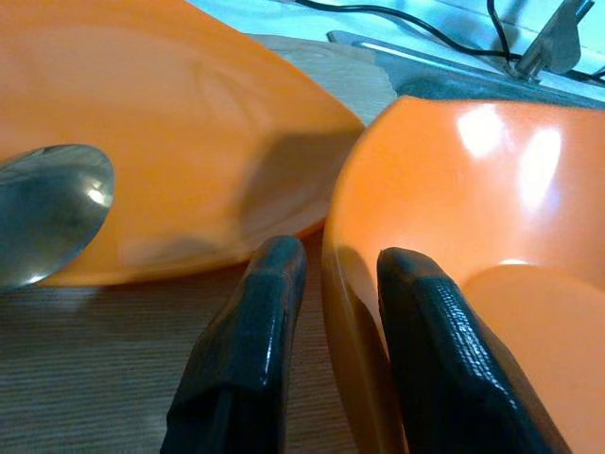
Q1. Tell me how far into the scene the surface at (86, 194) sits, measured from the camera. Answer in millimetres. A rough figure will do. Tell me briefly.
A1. The depth of the surface at (86, 194) is 133 mm.

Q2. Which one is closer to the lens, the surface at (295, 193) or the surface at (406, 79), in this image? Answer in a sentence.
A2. Of the surface at (295, 193) and the surface at (406, 79), nearest the camera position is the surface at (295, 193).

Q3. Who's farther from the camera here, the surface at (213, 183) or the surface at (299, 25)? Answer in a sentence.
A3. Of the surface at (213, 183) and the surface at (299, 25), the camera is farther from the surface at (299, 25).

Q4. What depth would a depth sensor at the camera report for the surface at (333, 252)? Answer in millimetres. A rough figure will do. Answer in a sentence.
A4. The surface at (333, 252) has a depth from the camera of 101 mm.

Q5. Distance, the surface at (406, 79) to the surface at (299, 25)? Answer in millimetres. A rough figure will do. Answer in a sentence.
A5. distance from the surface at (406, 79) to the surface at (299, 25) is roughly 113 mm

